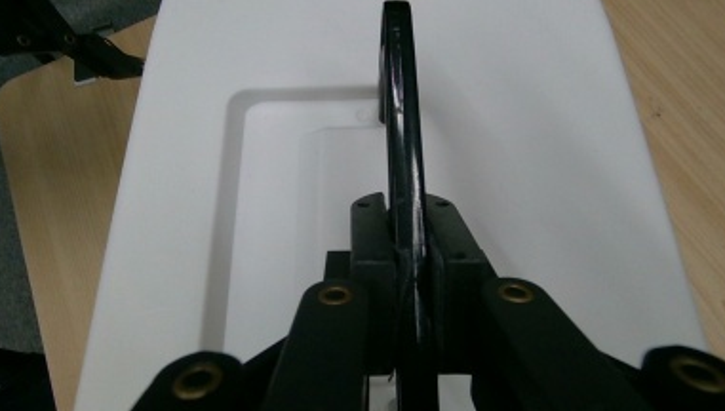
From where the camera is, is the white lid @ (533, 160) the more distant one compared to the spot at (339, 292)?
yep
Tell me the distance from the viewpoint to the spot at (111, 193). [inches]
~12.7 in
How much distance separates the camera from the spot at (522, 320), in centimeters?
~6.2 cm
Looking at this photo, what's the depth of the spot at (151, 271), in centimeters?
~10.7 cm
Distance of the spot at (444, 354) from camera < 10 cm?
yep
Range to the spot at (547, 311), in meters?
~0.064 m
